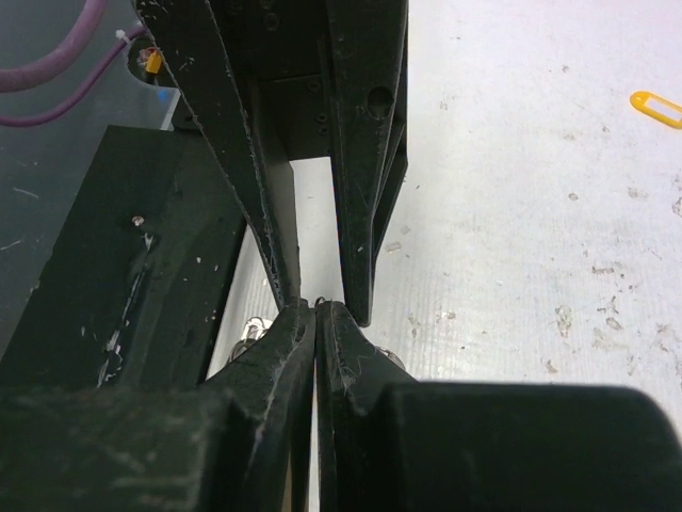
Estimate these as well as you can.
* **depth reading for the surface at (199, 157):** 0.37 m.
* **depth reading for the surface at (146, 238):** 0.33 m.
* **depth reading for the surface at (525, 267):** 0.33 m.
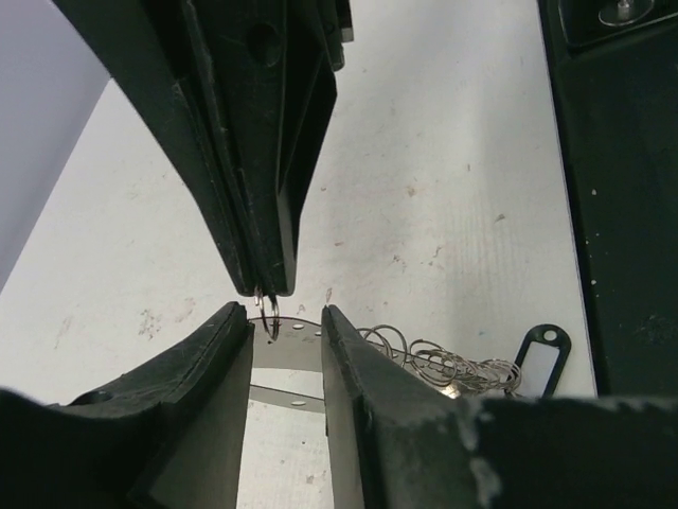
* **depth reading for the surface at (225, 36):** 0.10 m.
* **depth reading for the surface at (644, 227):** 0.26 m.
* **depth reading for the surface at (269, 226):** 0.13 m.
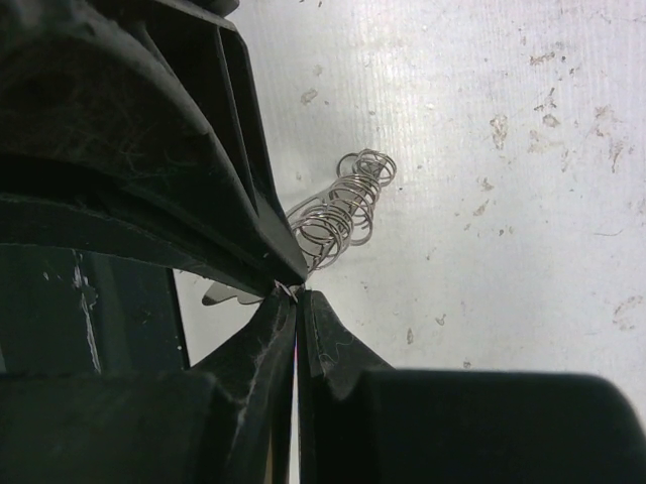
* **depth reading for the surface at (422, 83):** 0.28 m.
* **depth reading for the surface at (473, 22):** 0.27 m.
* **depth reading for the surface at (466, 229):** 0.29 m.
